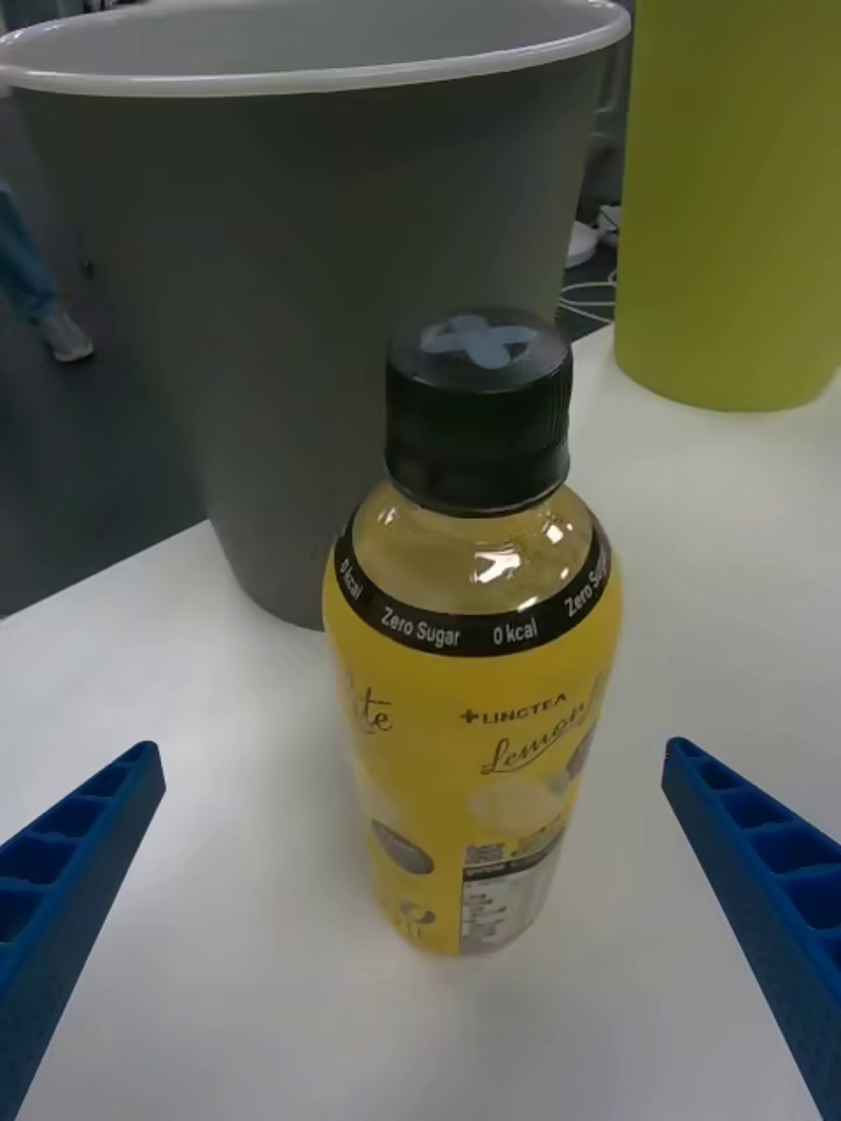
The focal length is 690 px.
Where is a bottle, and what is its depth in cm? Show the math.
Pixel: (473, 701)
Edges: (335, 656), (621, 603)
Size in pixels = sqrt((621 - 335)^2 + (656 - 603)^2) = 291 px
True size: about 5.7 cm
Distance = focal length * true size / size in pixels = 690 * 5.7 / 291 = 13.5 cm
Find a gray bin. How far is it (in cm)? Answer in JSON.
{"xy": [298, 265], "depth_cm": 19.3}
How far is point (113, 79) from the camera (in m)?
0.160
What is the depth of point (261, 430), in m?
0.243
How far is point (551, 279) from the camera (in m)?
0.248
